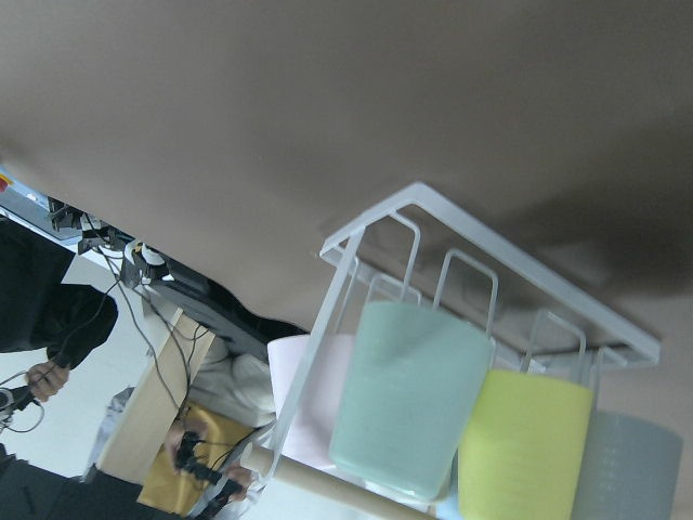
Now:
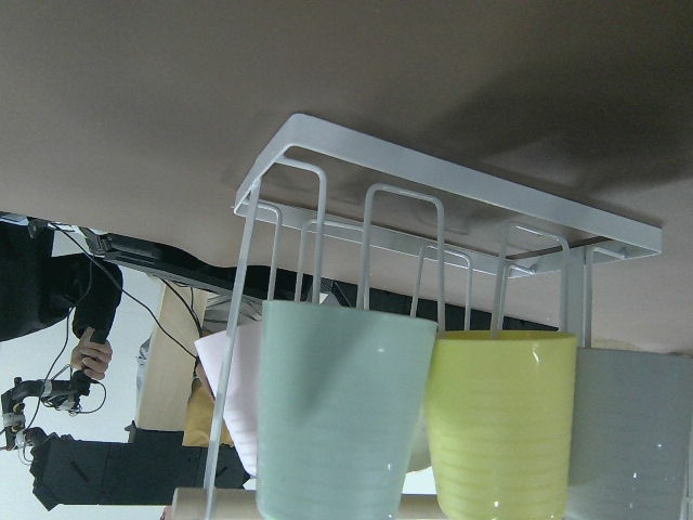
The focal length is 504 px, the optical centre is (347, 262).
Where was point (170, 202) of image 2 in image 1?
[259, 238]
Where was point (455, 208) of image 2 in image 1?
[502, 289]
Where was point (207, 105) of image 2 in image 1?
[355, 162]
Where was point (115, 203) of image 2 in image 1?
[208, 230]
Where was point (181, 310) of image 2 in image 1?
[177, 362]
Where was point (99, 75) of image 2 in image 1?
[292, 123]
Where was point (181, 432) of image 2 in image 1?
[140, 486]
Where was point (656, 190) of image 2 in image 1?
[663, 303]
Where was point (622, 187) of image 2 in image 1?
[638, 296]
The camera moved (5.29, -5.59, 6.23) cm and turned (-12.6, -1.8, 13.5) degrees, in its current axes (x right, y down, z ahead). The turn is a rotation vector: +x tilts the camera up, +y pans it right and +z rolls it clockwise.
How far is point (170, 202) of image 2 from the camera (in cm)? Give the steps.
Match in image 1: (259, 238)
Lens distortion: small
With the camera's turn undone = (259, 238) rotated by (12.6, 1.8, -13.5) degrees = (256, 146)
Disparity in x = 256 - 170 = 86 px
Pixels from centre = 256 - 347 = -91 px
Depth = (focal length * move right - pixels from centre * move ahead) / disparity = (504 * 5.29 - (-91) * 6.23) / 86 = (2666.16 - (-566.93)) / 86 = 3233.09 / 86 = 37.6 cm
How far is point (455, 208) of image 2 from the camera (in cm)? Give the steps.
Match in image 1: (502, 289)
Lens distortion: small
With the camera's turn undone = (502, 289) rotated by (12.6, 1.8, -13.5) degrees = (512, 138)
Disparity in y = 138 - 208 = -70 px
Pixels from centre = 138 - 262 = -124 px
Depth = (focal length * move down - pixels from centre * move ahead) / disparity = (504 * (-5.59) - (-124) * 6.23) / (-70) = (-2817.36 - (-772.52)) / (-70) = -2044.84 / (-70) = 29.2 cm
